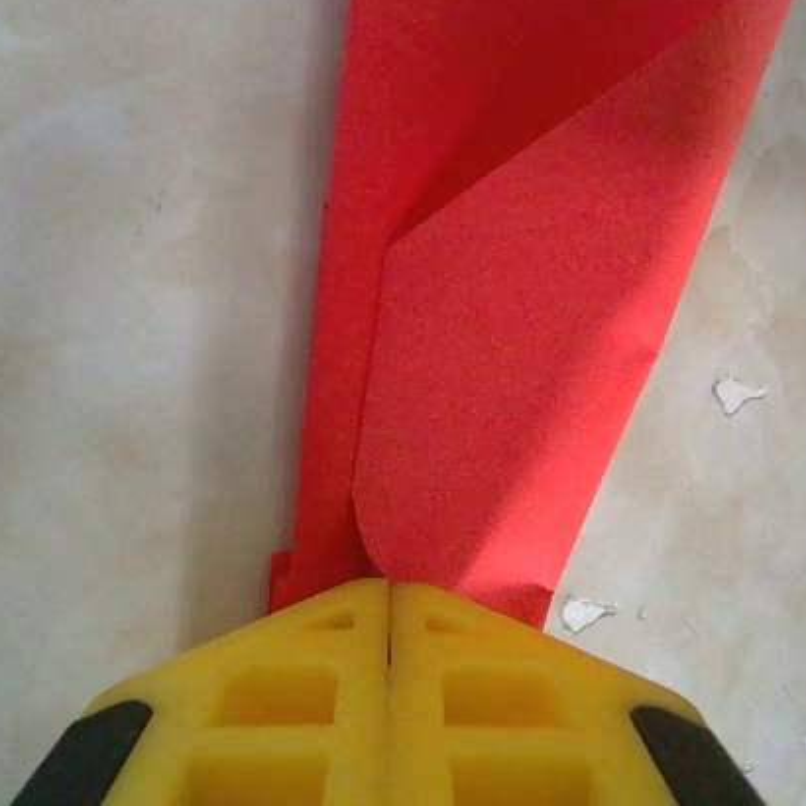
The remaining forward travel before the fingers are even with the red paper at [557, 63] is 2 inches.
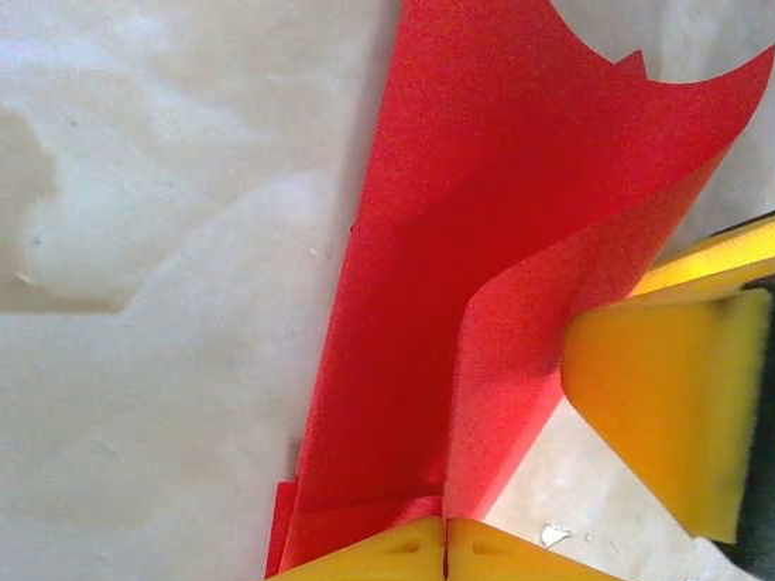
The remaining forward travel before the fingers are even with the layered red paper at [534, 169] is 2 inches.
